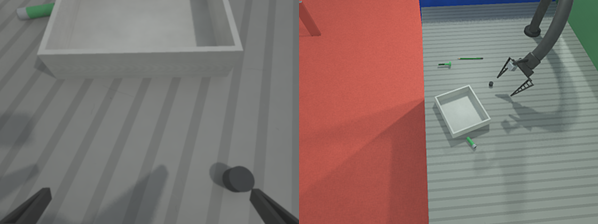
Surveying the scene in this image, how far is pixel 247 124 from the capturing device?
0.584ft

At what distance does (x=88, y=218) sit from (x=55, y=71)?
14.9 centimetres

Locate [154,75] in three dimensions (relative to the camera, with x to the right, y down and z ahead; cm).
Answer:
(0.5, -4.1, 20.0)

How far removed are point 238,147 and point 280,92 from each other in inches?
3.21

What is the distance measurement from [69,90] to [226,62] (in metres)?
0.170

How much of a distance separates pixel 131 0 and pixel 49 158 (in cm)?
23.5

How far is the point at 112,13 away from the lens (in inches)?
9.77

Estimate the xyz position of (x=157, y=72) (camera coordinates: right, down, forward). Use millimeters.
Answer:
(9, -43, 196)

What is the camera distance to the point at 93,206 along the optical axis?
5.90 inches

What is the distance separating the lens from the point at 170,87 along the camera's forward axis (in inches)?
7.80

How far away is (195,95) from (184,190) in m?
0.095

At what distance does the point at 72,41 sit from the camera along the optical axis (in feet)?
0.746

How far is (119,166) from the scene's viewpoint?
0.536 feet

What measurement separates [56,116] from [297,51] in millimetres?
287

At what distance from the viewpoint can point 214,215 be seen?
0.145m

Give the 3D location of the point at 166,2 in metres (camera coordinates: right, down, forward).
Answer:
(0.023, -0.157, 0.256)

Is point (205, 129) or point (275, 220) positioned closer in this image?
point (275, 220)

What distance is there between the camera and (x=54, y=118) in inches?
7.30

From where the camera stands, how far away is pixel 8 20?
25.1 cm
